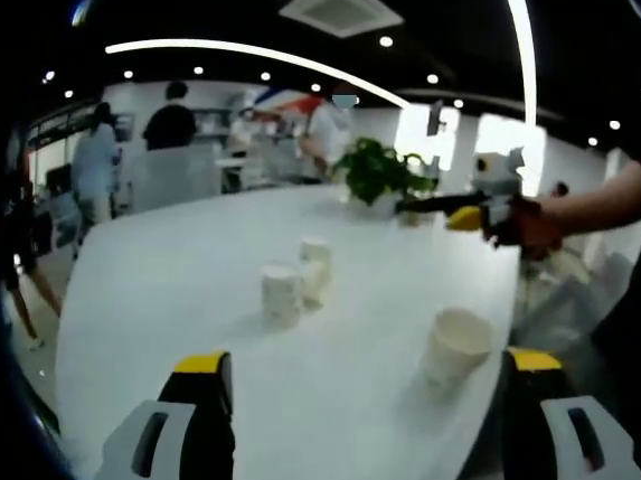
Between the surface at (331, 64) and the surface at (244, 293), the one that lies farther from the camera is the surface at (331, 64).
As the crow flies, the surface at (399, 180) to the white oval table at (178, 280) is 2.5 feet.
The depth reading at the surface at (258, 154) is 8.2 feet.
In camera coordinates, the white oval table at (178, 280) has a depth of 1.4 feet.
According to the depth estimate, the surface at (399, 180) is 2.7 feet from the camera.
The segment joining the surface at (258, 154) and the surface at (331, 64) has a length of 9.3 feet.
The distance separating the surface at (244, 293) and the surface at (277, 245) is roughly 0.7 feet.
